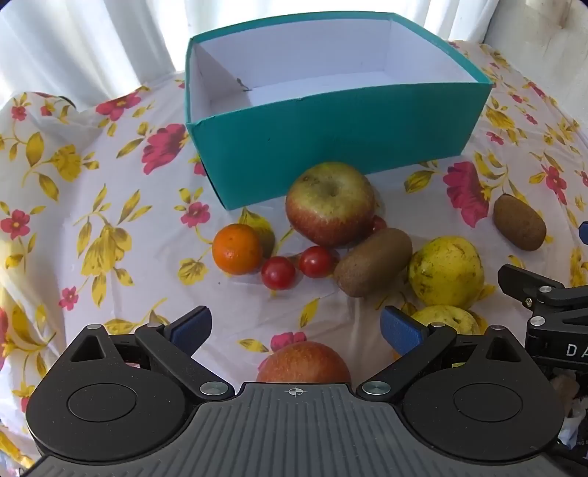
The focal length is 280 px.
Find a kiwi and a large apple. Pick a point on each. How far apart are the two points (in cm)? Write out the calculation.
Kiwi: at (382, 255), depth ≈ 18.8 cm
Large apple: at (331, 201), depth ≈ 19.1 cm
Difference across the image ≈ 5.3 cm
Depth difference = 19.1 − 18.8 = 0.3 cm
Distance = √(difference across the image² + depth difference²) = √(5.3² + 0.3²) = 5.3 cm
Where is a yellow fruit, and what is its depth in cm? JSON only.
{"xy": [445, 272], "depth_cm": 16.5}
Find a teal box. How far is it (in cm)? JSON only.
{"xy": [366, 90], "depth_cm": 17.0}
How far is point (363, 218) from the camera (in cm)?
19.3
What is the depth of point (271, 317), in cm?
21.2
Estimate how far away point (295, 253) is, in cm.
23.5
